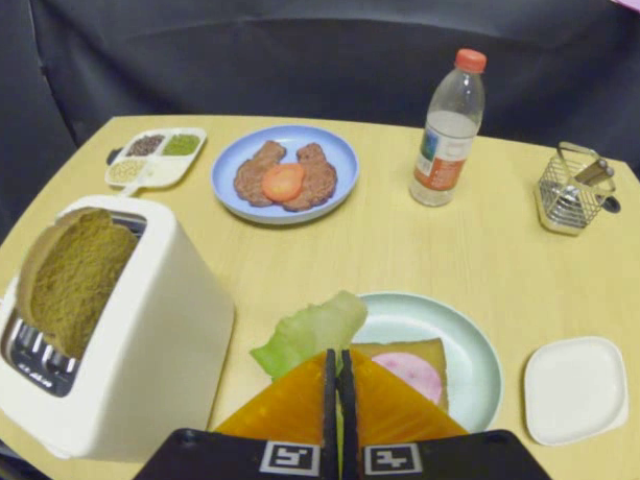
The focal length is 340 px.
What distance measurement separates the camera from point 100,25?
0.467 meters

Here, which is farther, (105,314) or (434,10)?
(434,10)

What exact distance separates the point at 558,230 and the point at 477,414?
31.9 centimetres

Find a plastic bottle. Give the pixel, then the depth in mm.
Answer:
(448, 135), 342 mm

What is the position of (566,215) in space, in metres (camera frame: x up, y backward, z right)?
(0.030, -0.378, 0.343)

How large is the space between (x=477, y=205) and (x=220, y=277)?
35.9 cm

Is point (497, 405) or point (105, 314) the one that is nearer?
point (105, 314)

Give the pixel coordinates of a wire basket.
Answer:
(574, 192)

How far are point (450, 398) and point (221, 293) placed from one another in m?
0.237

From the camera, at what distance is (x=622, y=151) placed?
23.22 inches

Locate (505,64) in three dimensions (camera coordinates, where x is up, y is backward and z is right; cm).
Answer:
(40.2, -51.2, 37.3)

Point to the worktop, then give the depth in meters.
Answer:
(317, 255), 0.389 meters

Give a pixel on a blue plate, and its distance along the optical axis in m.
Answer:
[286,145], 0.510 m

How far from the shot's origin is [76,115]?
658 mm

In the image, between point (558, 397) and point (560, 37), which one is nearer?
point (558, 397)

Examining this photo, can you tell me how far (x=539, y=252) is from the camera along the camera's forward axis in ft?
1.249

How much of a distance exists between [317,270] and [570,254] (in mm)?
348

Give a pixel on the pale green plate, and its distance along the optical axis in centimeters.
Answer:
[474, 344], 28.6 centimeters

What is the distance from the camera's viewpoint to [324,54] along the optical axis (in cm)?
56.9

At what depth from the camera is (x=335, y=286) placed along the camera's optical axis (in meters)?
0.360

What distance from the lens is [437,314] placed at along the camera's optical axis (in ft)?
1.016

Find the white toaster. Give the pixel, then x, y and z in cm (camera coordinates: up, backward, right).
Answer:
(129, 338), at (-6.5, -15.7, -10.5)

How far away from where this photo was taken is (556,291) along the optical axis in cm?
33.7
